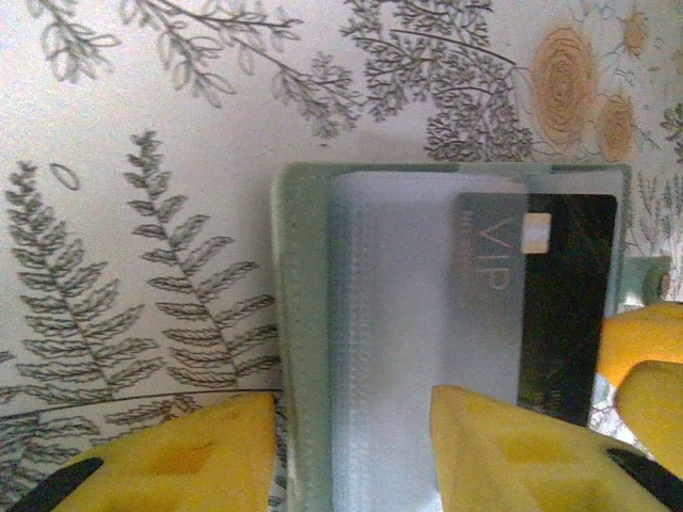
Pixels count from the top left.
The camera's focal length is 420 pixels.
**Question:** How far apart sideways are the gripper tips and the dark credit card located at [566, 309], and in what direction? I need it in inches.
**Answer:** Right 2.6 inches.

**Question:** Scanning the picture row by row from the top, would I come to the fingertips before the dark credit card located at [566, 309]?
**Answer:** No.

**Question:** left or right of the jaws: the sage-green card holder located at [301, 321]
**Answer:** Left.

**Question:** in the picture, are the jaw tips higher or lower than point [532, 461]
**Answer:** Higher.

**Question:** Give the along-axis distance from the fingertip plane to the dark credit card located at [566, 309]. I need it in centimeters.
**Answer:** 3.8 centimeters.

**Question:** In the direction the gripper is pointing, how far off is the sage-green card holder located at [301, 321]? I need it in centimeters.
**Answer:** 0.6 centimeters.

